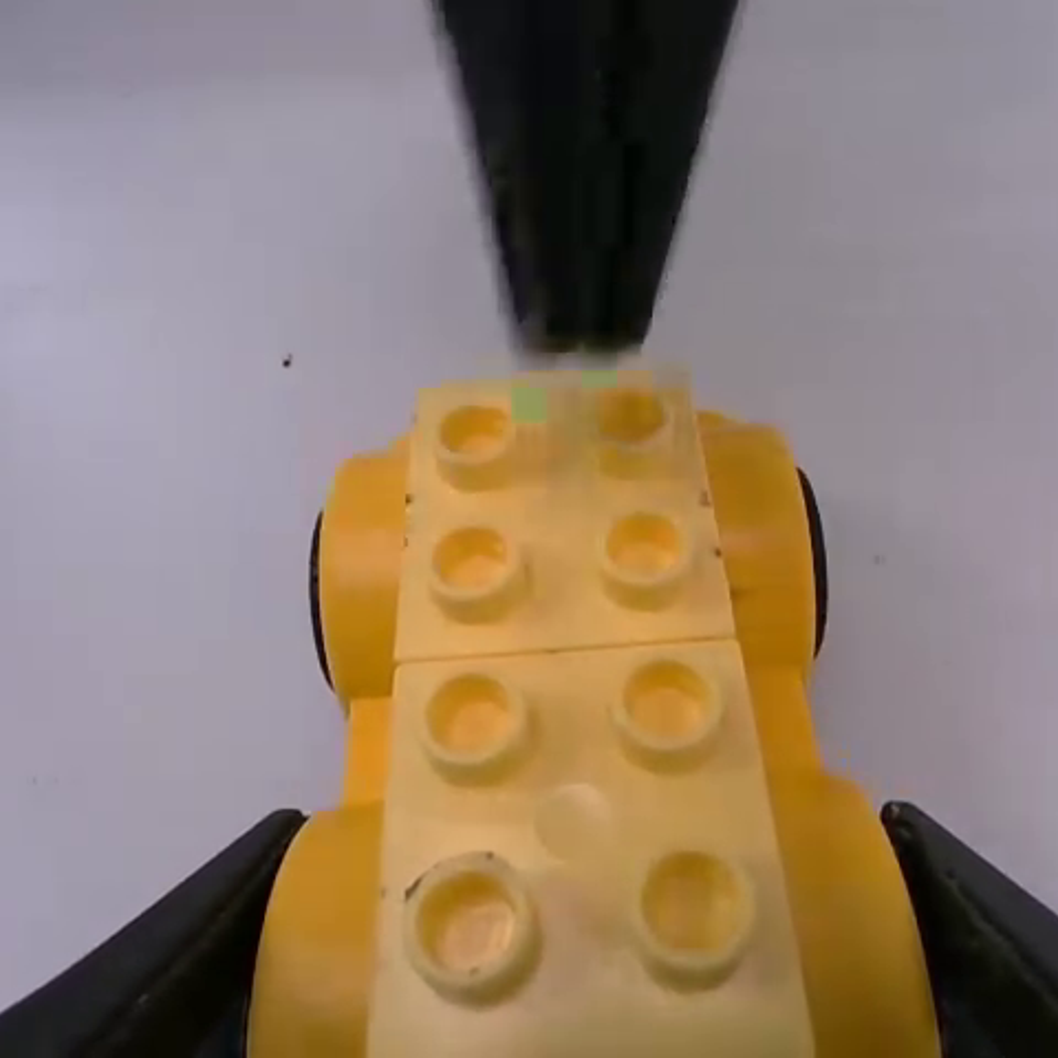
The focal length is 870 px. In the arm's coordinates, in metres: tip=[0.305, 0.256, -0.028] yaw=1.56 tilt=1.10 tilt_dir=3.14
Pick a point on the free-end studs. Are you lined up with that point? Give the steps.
Free-end studs: at (477, 565)
Where the gripper would land if lowered straight down: (590, 856)
Error right in the picture ≈ -0.010 m
Error up in the picture ≈ 0.019 m
Picture right, in the arm's axes = (cos(yaw), sin(yaw)) = (cos(1.56), sin(1.56)) = (0.011, 1.000)
Picture up, in the arm's axes = (-sin(yaw), cos(yaw)) = (-1.000, 0.011)
Move = error right × picture right + error up × picture up = -0.010 × (0.011, 1.000) + 0.019 × (-1.000, 0.011) = (-0.019, -0.010) m
Goal = tip + move = (0.305, 0.256) + (-0.019, -0.010) = (0.286, 0.246) m
Distance to move = √((-0.019)² + (-0.010)²) = 0.021 m
Lined up (within 0.02 m)? 0.021 ≥ 0.02, so no
